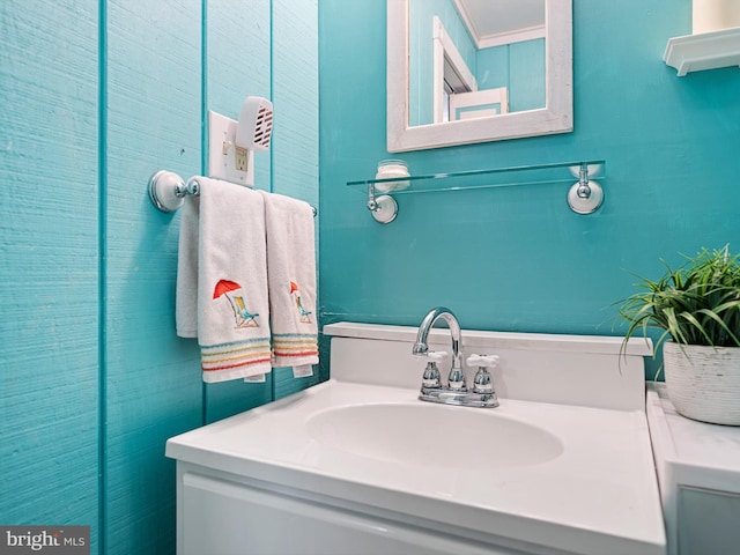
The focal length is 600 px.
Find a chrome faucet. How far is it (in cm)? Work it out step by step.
Position in the image: (456, 371)
Edges: (424, 316), (475, 406)
Span in the image = √((475 - 424)² + (406 - 316)²) = 103 px
Real span ≈ 18.3 cm
Depth = focal length × real span / span in the image = 600 × 18.3 / 103 = 106.6 cm
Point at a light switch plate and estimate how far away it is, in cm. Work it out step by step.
Position in the image: (227, 152)
Edges: (209, 110), (239, 184)
Span in the image = √((239 - 209)² + (184 - 110)²) = 80 px
Real span ≈ 13.8 cm
Depth = focal length × real span / span in the image = 600 × 13.8 / 80 = 103.5 cm
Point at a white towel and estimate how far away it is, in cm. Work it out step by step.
Position in the image: (224, 281)
Edges: (217, 179), (231, 378)
Span in the image = √((231 - 217)² + (378 - 179)²) = 199 px
Real span ≈ 31.3 cm
Depth = focal length × real span / span in the image = 600 × 31.3 / 199 = 94.4 cm
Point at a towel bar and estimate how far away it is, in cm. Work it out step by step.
Position in the image: (176, 190)
Edges: (149, 187), (315, 206)
Span in the image = √((315 - 149)² + (206 - 187)²) = 167 px
Real span ≈ 25.8 cm
Depth = focal length × real span / span in the image = 600 × 25.8 / 167 = 92.7 cm
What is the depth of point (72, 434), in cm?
81.4
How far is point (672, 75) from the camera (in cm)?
104.9
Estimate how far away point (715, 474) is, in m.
0.685
